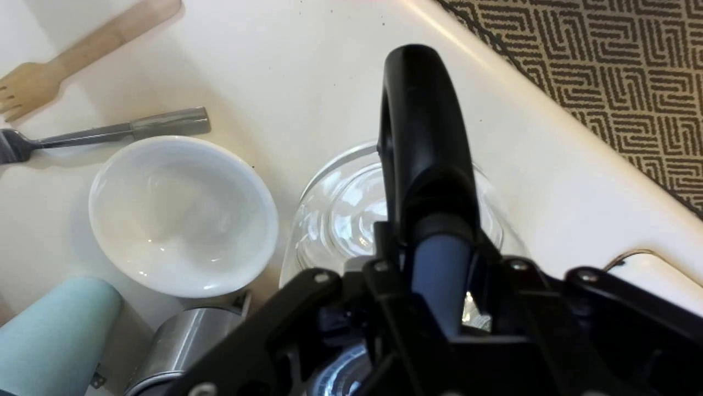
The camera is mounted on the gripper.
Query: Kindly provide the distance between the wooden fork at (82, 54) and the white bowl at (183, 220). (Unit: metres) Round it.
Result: approximately 0.14 metres
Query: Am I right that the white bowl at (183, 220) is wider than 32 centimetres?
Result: no
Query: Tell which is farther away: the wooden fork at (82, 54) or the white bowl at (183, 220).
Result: the white bowl
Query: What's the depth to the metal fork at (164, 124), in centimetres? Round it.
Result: approximately 30 centimetres
